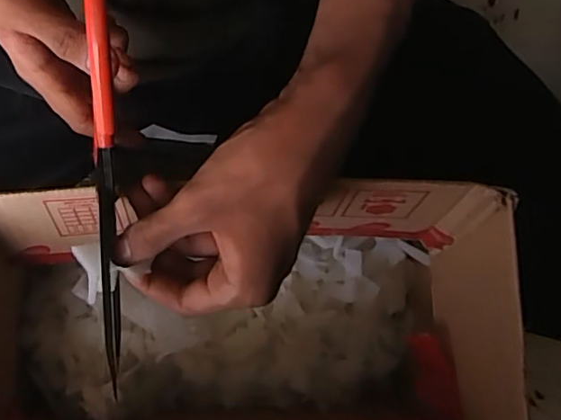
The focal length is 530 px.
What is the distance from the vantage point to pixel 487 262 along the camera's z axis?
33.3 cm

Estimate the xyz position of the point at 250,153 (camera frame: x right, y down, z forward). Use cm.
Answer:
(-1.4, -2.5, 22.4)

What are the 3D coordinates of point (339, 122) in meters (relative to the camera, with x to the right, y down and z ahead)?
(0.023, -0.038, 0.227)

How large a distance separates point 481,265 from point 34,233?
0.266 meters

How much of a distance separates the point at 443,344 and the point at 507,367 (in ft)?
0.188

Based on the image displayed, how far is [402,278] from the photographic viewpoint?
0.450 m

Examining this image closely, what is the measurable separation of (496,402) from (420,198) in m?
0.118

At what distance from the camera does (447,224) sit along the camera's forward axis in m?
0.351

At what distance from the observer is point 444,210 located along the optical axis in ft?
1.108

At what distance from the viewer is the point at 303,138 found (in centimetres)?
22.3

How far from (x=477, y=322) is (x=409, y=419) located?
15.1 centimetres

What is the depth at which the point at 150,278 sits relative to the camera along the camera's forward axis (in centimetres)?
27.4

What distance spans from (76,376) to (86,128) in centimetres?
17.7

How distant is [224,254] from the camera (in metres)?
0.242

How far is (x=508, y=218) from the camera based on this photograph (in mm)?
317

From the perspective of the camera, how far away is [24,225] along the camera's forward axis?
0.299 m

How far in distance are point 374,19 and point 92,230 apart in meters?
0.202

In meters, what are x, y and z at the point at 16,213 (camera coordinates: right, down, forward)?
(-0.154, 0.002, 0.288)
